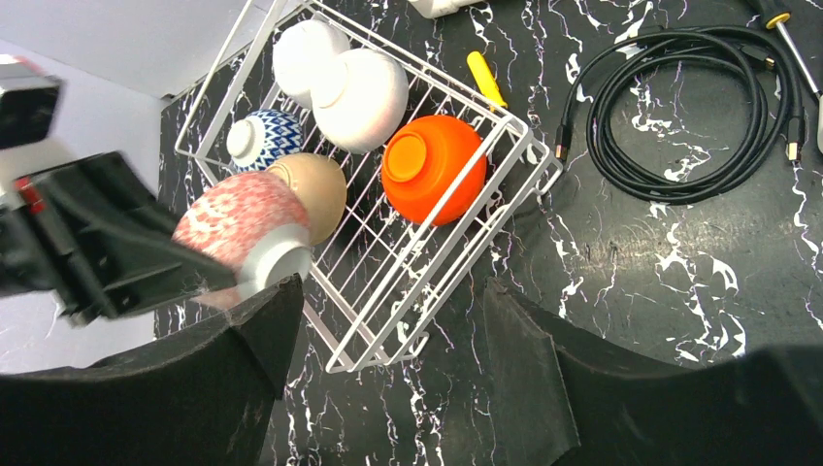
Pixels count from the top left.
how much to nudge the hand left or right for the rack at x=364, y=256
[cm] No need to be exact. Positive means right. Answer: -5
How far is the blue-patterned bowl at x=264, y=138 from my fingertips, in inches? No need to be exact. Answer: 18
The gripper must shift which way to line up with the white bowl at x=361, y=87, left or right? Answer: left
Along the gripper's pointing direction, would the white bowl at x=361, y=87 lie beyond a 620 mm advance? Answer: No.
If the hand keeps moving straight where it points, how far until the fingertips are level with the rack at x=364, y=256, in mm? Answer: 237
